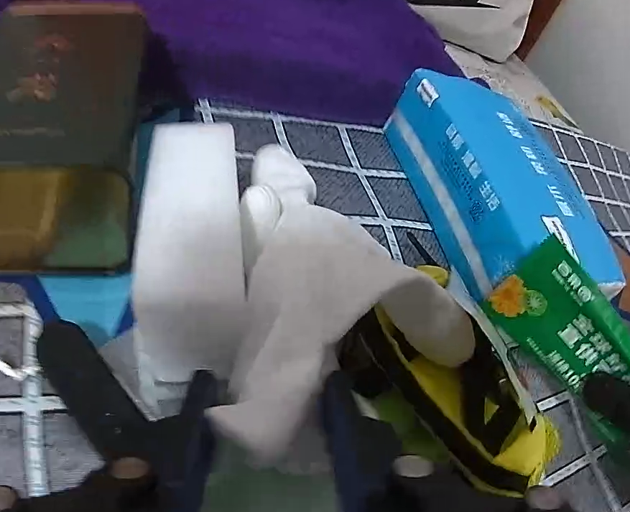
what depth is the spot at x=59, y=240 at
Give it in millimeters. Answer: About 142 millimeters from the camera.
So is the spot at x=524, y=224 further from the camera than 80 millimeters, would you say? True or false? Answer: true
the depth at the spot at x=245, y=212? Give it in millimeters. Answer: I'd estimate 134 millimeters.
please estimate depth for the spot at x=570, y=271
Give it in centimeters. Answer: Estimated at 14.8 centimeters.
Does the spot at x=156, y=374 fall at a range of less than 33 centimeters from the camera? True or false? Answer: true
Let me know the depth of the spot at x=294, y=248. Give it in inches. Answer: That's 4.7 inches.
